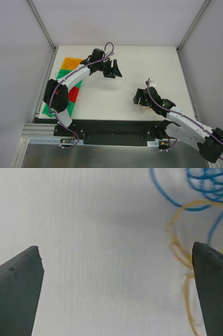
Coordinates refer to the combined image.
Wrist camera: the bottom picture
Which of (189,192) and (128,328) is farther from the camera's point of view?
(128,328)

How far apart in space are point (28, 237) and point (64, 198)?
46 millimetres

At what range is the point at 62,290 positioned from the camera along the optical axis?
0.860 feet

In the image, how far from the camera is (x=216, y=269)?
0.375ft

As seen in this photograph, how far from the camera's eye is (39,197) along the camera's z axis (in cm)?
25.2

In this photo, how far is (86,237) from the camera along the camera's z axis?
9.68 inches

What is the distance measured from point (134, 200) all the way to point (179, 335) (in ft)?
0.34

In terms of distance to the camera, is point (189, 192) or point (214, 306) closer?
point (214, 306)

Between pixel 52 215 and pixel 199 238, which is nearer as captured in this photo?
pixel 199 238

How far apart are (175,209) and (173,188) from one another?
0.01 metres

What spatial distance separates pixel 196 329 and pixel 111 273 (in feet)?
0.24

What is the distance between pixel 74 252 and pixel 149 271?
6.1cm

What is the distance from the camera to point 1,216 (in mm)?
266

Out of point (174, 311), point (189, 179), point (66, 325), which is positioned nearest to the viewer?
point (189, 179)

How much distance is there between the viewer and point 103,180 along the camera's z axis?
23.2 cm

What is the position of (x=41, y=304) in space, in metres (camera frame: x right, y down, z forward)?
(-0.058, 0.043, 0.271)

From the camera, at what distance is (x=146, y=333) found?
9.70 inches

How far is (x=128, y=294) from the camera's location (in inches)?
9.63

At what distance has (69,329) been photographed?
26.7 cm

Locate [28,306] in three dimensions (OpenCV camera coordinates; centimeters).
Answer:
(-3.3, 2.1, 13.0)

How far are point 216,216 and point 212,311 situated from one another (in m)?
0.11

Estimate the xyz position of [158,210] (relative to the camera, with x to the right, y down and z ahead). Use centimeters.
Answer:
(3.4, -3.0, 22.4)

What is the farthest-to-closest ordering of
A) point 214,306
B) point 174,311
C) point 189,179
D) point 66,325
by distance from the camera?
point 66,325, point 174,311, point 189,179, point 214,306
